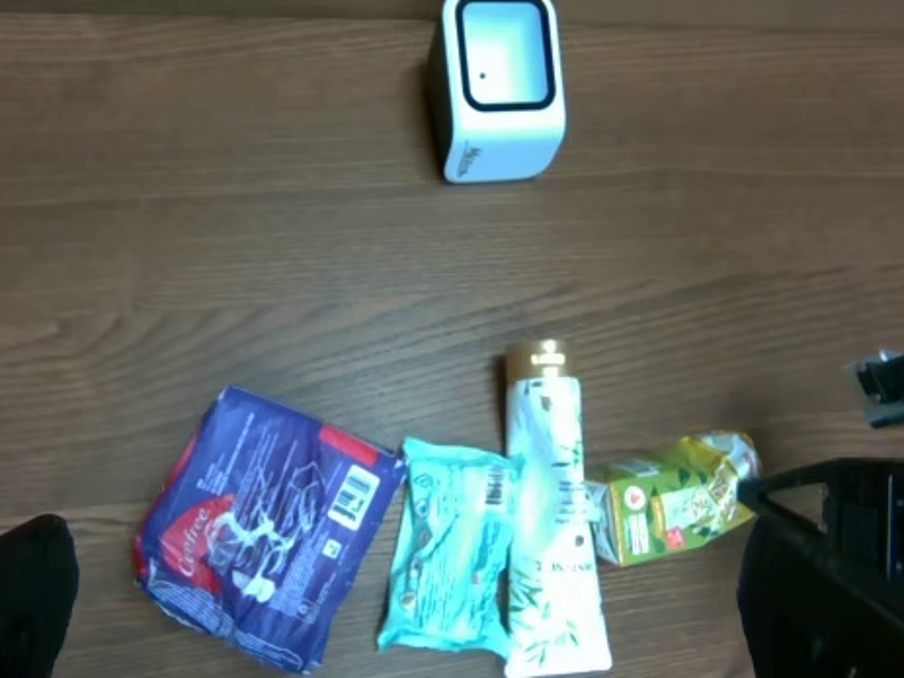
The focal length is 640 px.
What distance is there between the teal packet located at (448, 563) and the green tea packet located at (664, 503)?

Roughly 14.4 cm in a straight line.

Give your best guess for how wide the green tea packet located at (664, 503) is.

Something like 6.4 cm.

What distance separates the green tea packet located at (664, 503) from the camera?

The green tea packet located at (664, 503) sits about 40.4 cm away.

